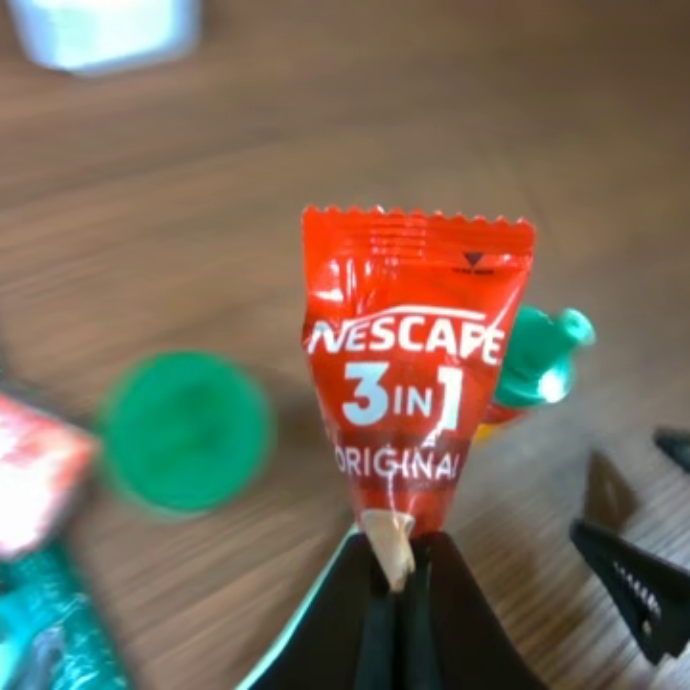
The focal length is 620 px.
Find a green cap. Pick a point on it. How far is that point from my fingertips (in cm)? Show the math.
Where the fingertips would meet: pixel (395, 566), depth: about 9.5 cm
Green cap: pixel (190, 420), depth: about 25.4 cm
Forward = object depth - fingertip depth = 25.4 - 9.5 = 15.9 cm
Right of the fingertips: about -8.5 cm
Down from the fingertips: about -0.3 cm
Distance = sqrt(forward^2 + right^2 + down^2) = sqrt(15.9^2 + (-8.5)^2 + (-0.3)^2) = 18.0 cm
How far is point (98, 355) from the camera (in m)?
0.327
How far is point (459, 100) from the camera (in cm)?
47.7
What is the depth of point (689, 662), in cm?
40.1
